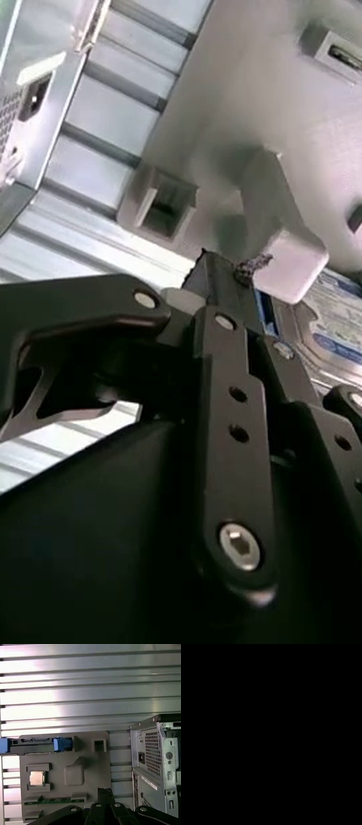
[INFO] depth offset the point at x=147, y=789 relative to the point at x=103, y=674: -11.9cm
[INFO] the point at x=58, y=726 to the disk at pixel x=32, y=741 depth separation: 15.6cm
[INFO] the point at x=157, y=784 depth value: 21.4cm
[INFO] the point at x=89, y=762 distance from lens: 36.2cm
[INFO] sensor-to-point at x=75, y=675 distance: 37.7cm
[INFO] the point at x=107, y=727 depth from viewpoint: 37.0cm
